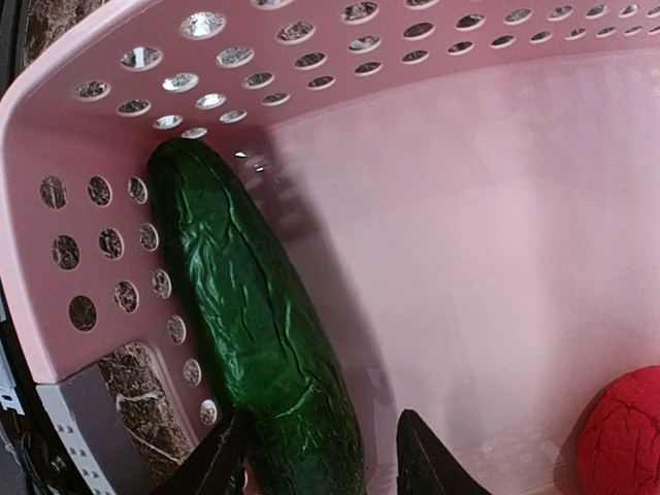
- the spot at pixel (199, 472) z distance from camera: 61 millimeters.
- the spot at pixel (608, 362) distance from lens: 109 millimeters.
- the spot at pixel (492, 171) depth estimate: 112 millimeters.
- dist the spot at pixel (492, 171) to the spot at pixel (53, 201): 131 millimeters.
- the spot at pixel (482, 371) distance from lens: 120 millimeters.
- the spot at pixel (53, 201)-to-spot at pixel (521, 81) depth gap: 42 millimeters.
